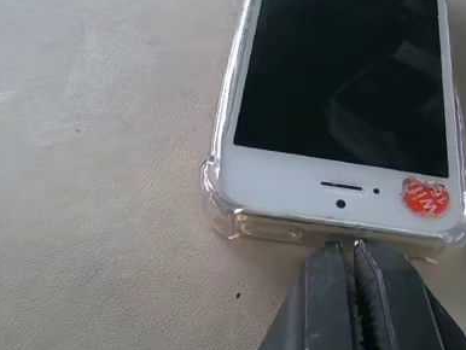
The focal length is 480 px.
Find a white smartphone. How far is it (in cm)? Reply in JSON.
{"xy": [342, 82], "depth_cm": 12.3}
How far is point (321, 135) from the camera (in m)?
0.114
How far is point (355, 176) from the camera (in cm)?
10.9
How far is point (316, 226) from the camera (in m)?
0.102
